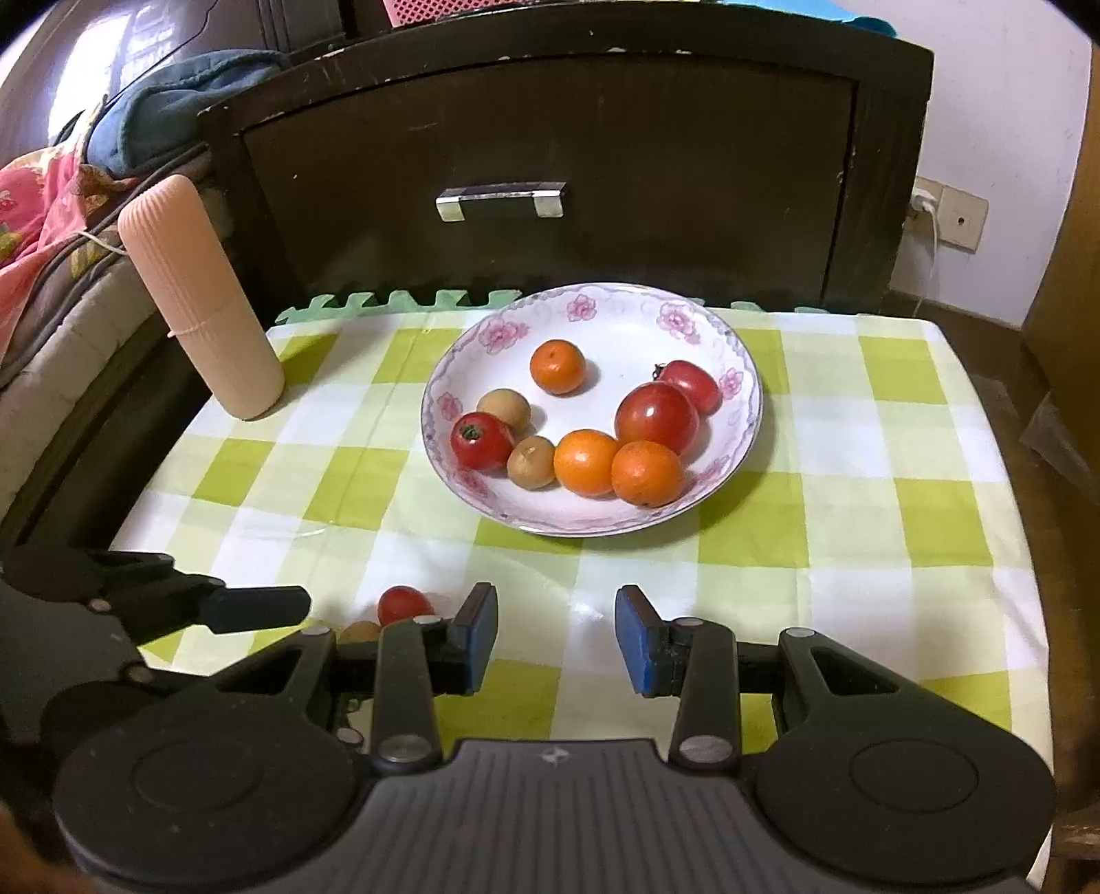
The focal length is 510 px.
Suppose another picture is butted against this photo's right edge. Is the tall pink ribbed cylinder seen at (166, 231) nearer that shared border than the opposite edge?
no
Measuring horizontal pixel position from the image's left edge, is the small red tomato seen at (482, 442) farther from that edge than the tall pink ribbed cylinder seen at (166, 231)?
yes
If you crop this photo from the top edge downward, is the tall pink ribbed cylinder seen at (166, 231) the last of the two to be cut away, compared with the orange seen at (582, 457)?
no
